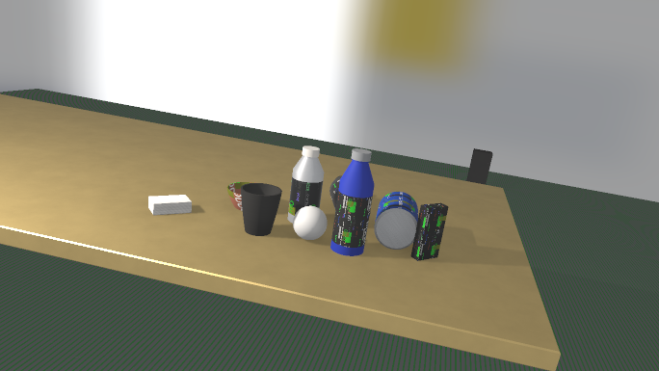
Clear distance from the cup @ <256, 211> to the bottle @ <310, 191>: 1.7 inches
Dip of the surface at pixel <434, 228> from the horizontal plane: 90 deg
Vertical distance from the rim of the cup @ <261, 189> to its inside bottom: 2.7 inches
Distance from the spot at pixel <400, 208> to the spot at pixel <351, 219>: 3.8 inches
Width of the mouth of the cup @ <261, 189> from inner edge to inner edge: 2.4 inches
